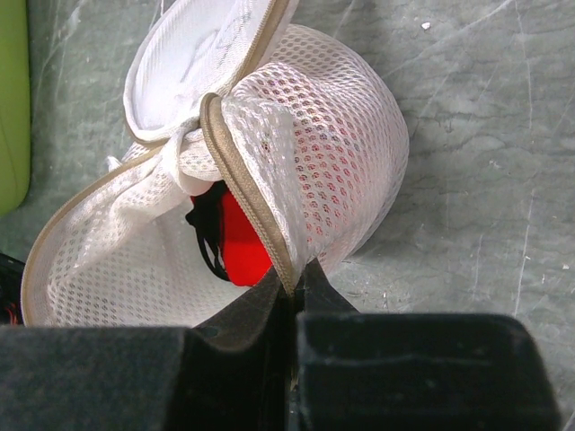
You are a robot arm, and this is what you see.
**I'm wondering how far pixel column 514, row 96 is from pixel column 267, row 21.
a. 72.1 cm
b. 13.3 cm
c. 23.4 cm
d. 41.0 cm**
b

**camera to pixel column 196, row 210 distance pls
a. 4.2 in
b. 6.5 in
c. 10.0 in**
c

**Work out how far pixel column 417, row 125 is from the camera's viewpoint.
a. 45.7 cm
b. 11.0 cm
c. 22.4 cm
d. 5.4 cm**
c

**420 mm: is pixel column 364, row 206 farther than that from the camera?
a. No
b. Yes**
a

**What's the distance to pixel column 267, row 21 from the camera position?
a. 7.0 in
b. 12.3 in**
a

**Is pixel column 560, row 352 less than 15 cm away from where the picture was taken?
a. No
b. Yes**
a

